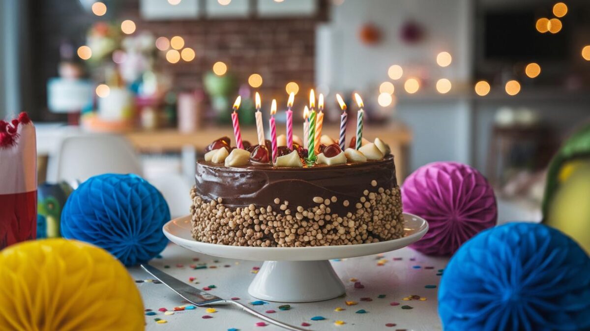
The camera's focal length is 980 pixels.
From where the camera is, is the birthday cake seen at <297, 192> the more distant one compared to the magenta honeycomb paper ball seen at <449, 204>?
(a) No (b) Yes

(a) No

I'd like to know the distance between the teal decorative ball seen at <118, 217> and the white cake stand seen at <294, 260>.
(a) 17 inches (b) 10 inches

(b) 10 inches

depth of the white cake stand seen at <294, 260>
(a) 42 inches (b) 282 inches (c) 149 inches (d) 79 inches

(a) 42 inches

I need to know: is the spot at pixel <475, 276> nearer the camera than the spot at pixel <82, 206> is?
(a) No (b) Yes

(b) Yes

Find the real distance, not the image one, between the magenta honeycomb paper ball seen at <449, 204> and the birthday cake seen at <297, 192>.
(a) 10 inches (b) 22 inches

(a) 10 inches

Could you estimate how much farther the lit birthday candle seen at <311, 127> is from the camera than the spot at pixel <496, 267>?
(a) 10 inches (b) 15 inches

(a) 10 inches

